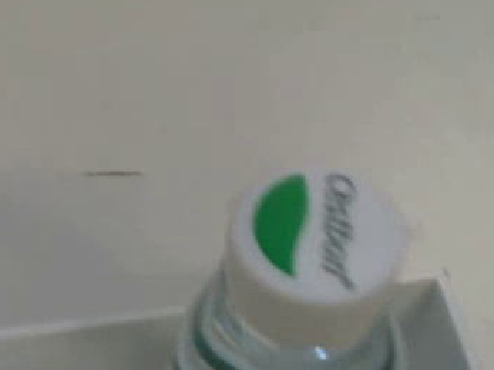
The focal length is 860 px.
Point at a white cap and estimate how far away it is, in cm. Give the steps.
Position in the image: (313, 258)
Endpoints: (301, 346), (325, 173)
Span in the image = √((325 − 301)² + (346 − 173)²) = 175 px
Actual span ≈ 3.2 cm
Distance = focal length × actual span / span in the image = 860 × 3.2 / 175 = 15.7 cm
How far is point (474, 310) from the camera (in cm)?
36.0
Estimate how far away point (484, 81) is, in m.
0.425
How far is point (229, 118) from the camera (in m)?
0.418
